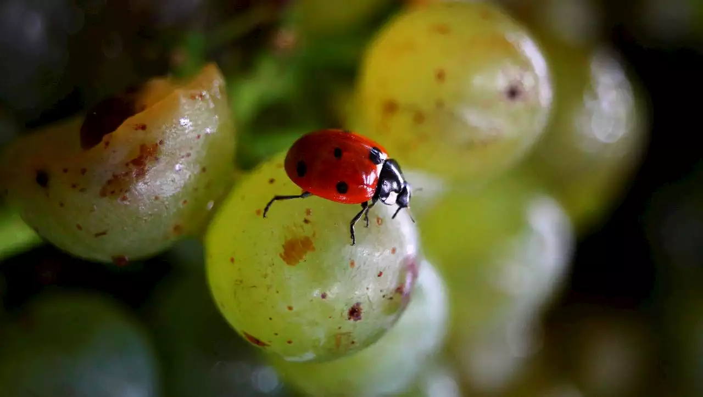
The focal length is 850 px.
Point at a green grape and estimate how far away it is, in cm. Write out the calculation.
Location: (306, 269)
Edge pixels: (207, 235), (406, 303)
Apparent span = √((406 − 207)² + (303 − 235)²) = 210 px
True span ≈ 1.2 cm
Distance from the camera = focal length × true span / apparent span = 850 × 1.2 / 210 = 4.9 cm
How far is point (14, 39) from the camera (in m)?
0.053
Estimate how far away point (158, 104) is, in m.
0.048
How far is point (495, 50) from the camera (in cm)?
5.6
